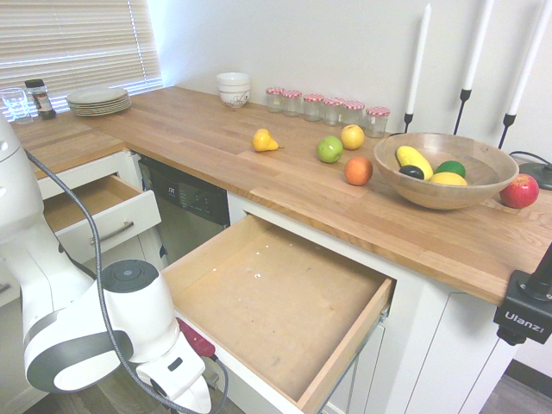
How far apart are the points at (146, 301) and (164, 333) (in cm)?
7.3
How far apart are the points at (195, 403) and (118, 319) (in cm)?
18.0
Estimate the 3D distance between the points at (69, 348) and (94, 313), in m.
0.042
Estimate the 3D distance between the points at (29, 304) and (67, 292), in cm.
4.3
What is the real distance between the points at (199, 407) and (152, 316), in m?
0.168
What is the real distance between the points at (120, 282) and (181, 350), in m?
0.154
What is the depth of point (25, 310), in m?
0.425
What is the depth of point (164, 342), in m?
0.470
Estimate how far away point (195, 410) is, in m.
0.482
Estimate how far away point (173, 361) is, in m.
0.477
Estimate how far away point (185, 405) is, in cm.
46.7
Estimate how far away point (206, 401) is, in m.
0.497
